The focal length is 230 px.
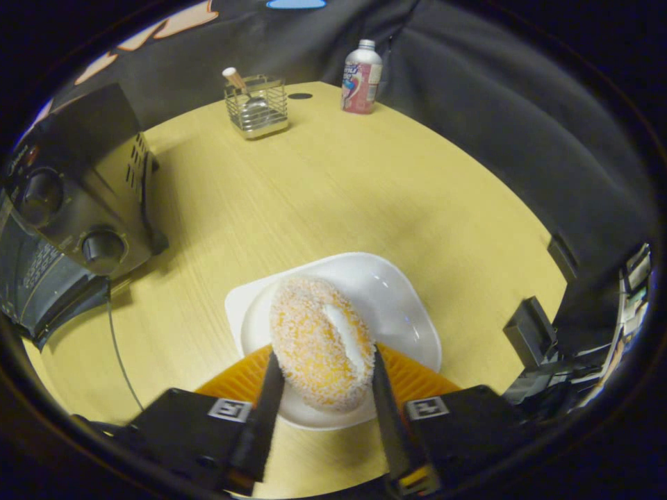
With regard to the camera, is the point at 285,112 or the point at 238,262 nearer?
the point at 238,262

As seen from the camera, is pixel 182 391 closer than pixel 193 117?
Yes

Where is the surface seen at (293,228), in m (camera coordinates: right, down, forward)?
(-0.036, -0.023, 0.200)

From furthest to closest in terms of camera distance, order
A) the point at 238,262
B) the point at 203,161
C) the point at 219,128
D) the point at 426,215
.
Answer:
the point at 219,128 → the point at 203,161 → the point at 426,215 → the point at 238,262

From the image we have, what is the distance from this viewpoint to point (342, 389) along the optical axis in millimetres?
91

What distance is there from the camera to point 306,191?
223 mm

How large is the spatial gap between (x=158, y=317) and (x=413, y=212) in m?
0.27

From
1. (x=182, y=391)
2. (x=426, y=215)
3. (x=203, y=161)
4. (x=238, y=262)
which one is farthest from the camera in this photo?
(x=203, y=161)

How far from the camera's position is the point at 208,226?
20.3cm

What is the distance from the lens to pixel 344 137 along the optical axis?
0.914 ft

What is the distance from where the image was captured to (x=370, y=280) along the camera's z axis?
18.2 cm

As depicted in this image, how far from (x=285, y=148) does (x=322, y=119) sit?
0.11 m

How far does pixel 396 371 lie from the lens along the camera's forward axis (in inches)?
3.86

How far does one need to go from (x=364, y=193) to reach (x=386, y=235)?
0.192 feet

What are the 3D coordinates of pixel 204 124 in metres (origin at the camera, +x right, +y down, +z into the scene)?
(-0.261, -0.299, 0.342)

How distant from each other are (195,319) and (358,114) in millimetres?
411

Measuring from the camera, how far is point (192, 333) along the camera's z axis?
0.15 m

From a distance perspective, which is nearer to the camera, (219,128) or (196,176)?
(196,176)

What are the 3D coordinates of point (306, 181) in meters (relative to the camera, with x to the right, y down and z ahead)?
(-0.029, -0.083, 0.230)

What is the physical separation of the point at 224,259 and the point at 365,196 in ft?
0.50

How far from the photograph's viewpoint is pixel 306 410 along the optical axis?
0.12 metres

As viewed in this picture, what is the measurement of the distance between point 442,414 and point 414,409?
1.1 centimetres

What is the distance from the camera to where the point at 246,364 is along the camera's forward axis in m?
0.10
